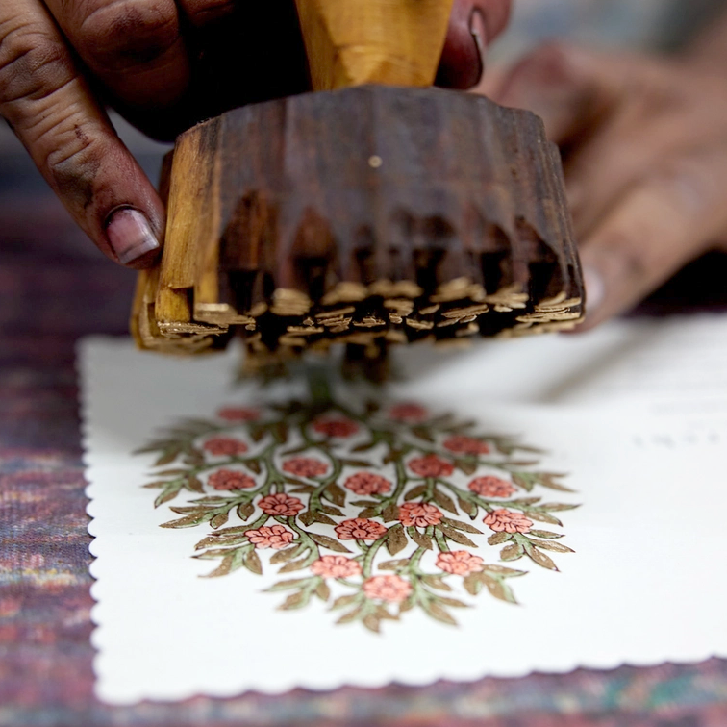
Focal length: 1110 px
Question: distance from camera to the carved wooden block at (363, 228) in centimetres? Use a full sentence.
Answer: The carved wooden block at (363, 228) has a depth from the camera of 22.0 cm.

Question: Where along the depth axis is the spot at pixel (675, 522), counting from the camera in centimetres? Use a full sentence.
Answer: In camera coordinates, the spot at pixel (675, 522) has a depth of 25.6 cm.

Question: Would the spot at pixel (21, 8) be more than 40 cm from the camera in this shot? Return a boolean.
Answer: false

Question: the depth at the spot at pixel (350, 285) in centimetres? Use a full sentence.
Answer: The camera is separated from the spot at pixel (350, 285) by 22.0 cm.

